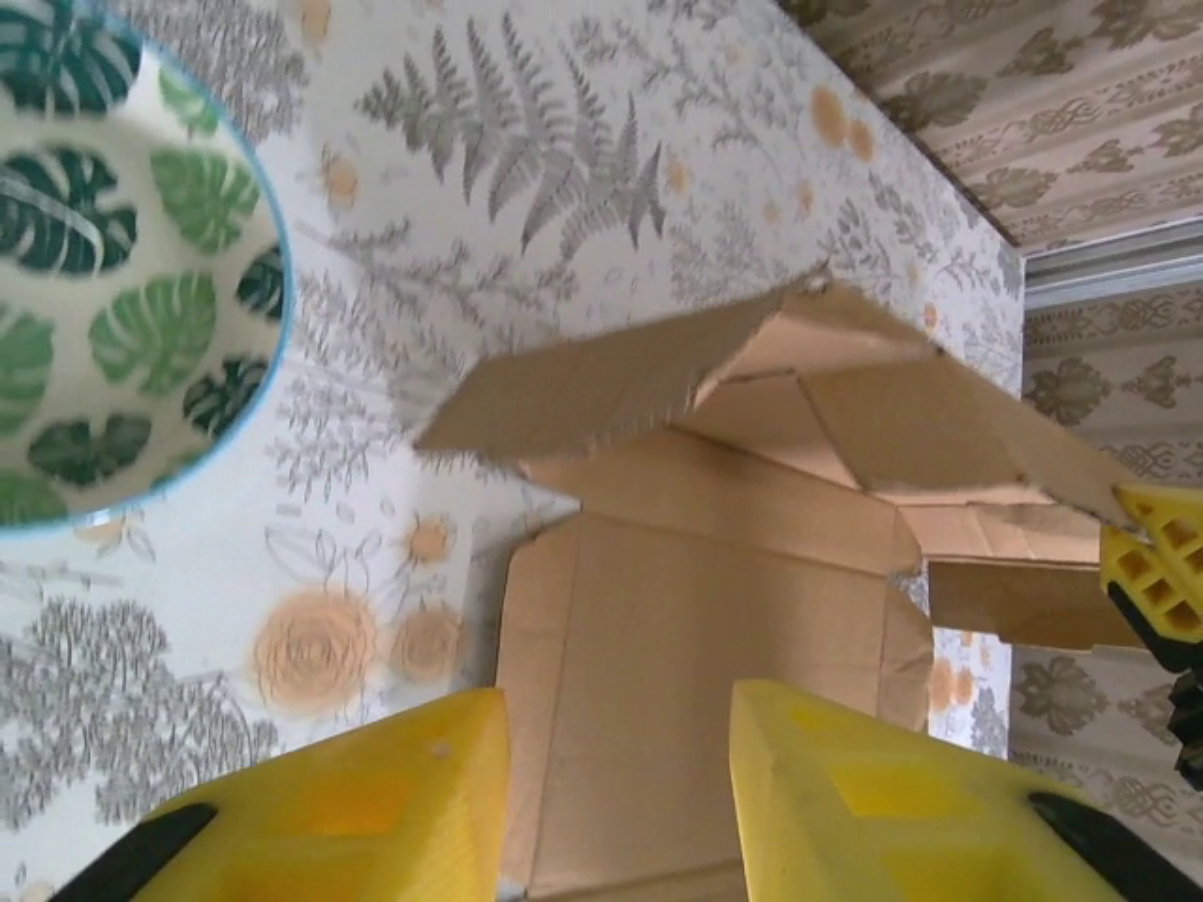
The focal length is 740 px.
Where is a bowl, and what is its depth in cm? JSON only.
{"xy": [113, 282], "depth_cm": 20.2}
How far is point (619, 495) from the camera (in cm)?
33.1
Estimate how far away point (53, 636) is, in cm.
19.9
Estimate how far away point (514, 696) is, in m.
0.290
